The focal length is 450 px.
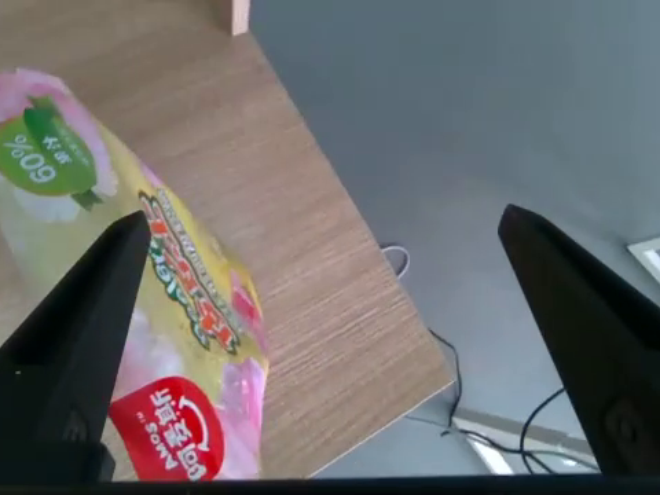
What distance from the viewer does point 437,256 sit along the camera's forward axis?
123.5 cm

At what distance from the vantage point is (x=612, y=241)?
4.518ft

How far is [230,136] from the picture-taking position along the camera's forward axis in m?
0.34

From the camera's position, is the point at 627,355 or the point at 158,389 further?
the point at 158,389

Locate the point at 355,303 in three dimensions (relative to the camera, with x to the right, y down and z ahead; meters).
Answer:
(0.017, 0.041, 0.338)

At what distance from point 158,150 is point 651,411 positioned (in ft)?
1.05

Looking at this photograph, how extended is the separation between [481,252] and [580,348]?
1.23 meters

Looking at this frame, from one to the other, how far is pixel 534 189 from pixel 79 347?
141.7 cm

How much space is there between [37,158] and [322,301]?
226 mm

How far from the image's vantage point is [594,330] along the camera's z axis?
90mm

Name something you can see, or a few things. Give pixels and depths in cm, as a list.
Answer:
- snack pouch (55, 179): 13.6 cm

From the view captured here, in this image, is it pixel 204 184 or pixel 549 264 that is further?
pixel 204 184

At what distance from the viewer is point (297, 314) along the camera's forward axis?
325 mm

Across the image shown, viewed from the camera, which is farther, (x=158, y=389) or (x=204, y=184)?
(x=204, y=184)

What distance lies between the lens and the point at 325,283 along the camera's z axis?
33.4cm

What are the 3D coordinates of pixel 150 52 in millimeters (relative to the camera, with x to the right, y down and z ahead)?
(-141, -153, 334)

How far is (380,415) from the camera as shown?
32.6 cm

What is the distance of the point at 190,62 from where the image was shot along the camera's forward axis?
13.43 inches
